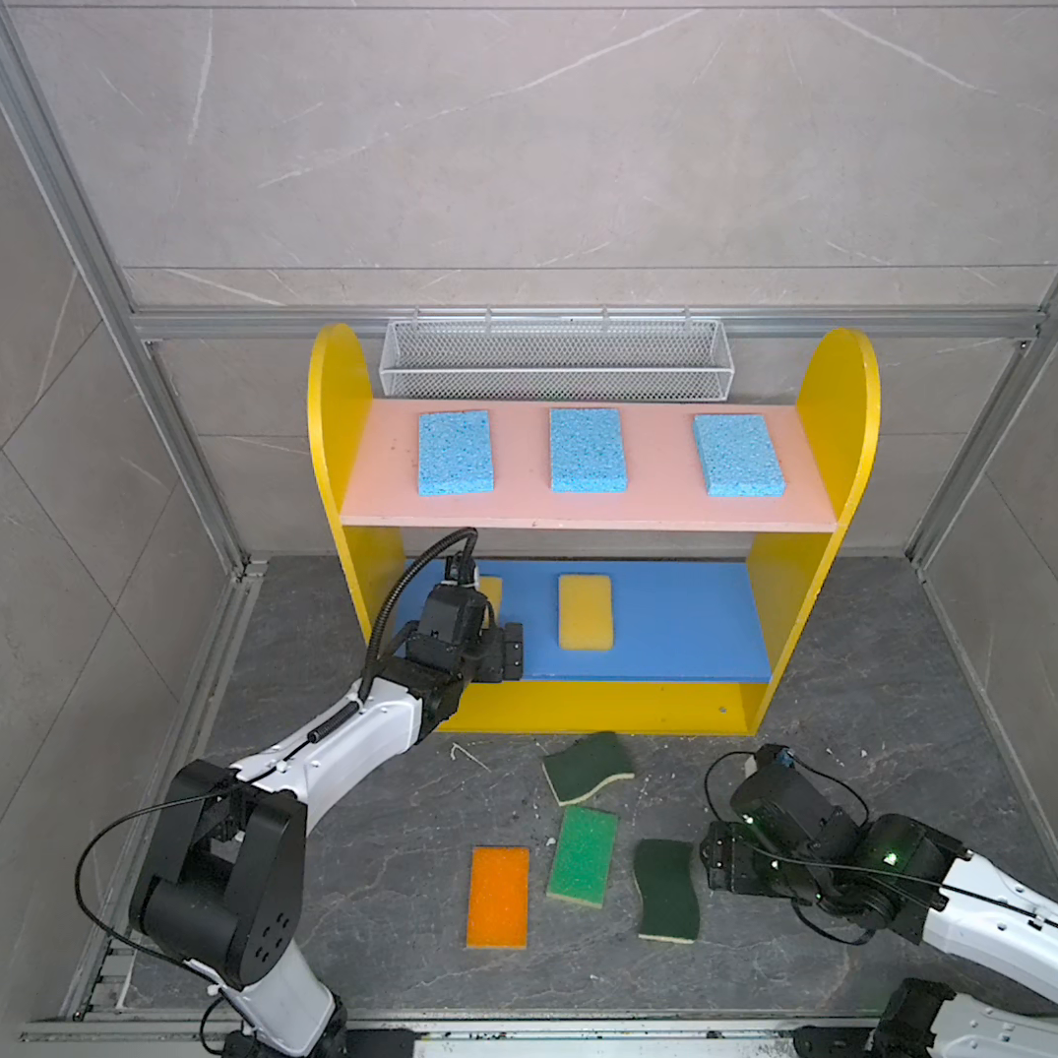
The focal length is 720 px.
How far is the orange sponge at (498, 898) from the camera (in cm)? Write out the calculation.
Edge pixels: (496, 948), (500, 848)
Actual size ~ 11.2 cm
Apparent size = sqrt((500 - 496)**2 + (948 - 848)**2) = 100 px
Distance from the camera = focal length * actual size / apparent size = 720 * 11.2 / 100 = 80.6 cm
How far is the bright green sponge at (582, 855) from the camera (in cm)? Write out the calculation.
Edge pixels: (572, 902), (593, 808)
Actual size ~ 11.6 cm
Apparent size = sqrt((593 - 572)**2 + (902 - 808)**2) = 96 px
Distance from the camera = focal length * actual size / apparent size = 720 * 11.6 / 96 = 87.0 cm
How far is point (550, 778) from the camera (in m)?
0.955
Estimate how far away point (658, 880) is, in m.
0.864
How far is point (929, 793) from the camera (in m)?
0.959
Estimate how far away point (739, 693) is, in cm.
104.5
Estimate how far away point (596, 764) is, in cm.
96.6
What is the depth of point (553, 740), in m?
1.004
